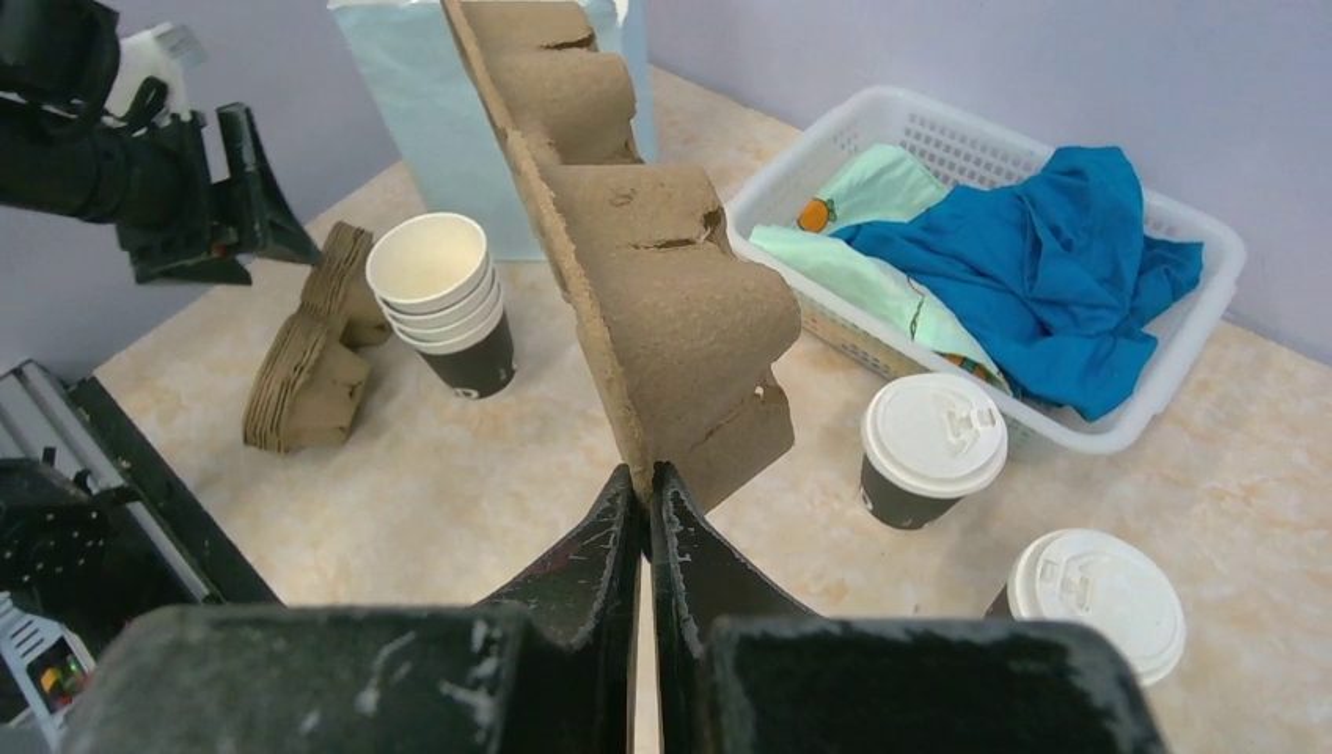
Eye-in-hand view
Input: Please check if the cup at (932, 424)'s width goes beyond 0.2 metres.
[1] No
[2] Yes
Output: 1
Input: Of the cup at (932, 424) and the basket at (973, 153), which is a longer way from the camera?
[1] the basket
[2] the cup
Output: 1
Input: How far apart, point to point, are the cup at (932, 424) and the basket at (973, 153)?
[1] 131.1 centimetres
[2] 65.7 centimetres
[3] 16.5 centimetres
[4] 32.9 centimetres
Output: 4
